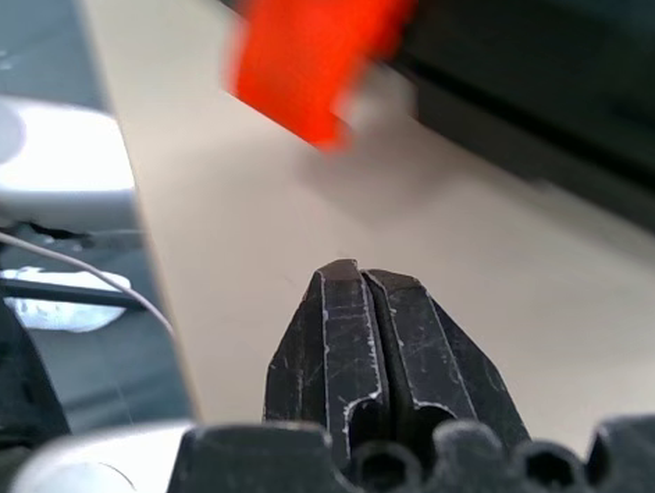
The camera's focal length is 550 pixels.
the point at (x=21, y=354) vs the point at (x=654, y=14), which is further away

The point at (x=21, y=354)

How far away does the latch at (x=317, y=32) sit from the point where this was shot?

0.105 metres

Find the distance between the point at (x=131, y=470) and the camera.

0.268 metres

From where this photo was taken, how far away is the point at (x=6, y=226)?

0.332 metres

